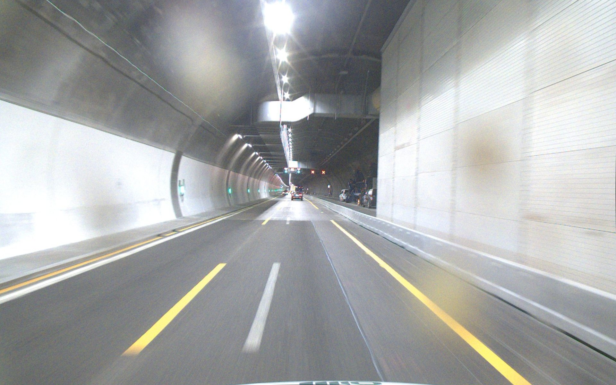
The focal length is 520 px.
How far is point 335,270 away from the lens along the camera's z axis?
9.92 meters

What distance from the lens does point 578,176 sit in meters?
7.17

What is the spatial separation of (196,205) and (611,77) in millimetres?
26243

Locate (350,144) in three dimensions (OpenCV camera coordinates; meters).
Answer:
(4.61, -5.28, 64.27)

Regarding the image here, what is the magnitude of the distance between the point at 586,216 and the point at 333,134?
5527cm

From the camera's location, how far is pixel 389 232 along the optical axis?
16725mm

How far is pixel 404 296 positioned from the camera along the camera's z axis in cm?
763

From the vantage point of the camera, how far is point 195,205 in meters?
30.1

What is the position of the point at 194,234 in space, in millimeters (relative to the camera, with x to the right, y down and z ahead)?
(-4130, 1484, 18020)

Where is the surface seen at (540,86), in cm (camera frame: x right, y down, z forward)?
(367, -159, 838)

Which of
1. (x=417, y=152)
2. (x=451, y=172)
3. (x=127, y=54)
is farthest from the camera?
(x=417, y=152)

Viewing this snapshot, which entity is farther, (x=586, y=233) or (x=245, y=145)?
(x=245, y=145)

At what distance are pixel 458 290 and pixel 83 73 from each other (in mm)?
10067

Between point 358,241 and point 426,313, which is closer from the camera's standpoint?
point 426,313

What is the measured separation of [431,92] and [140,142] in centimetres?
1062

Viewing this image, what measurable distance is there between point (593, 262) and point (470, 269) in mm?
2476

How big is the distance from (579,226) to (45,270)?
8.77m

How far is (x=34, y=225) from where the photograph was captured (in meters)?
11.6

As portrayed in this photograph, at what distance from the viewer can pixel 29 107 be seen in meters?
11.1

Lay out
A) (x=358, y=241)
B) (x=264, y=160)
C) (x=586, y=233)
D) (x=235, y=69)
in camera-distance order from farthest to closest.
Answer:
(x=264, y=160) → (x=235, y=69) → (x=358, y=241) → (x=586, y=233)

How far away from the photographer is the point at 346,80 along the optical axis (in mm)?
32429

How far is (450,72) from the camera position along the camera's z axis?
1345cm

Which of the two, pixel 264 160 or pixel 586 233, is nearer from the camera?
pixel 586 233
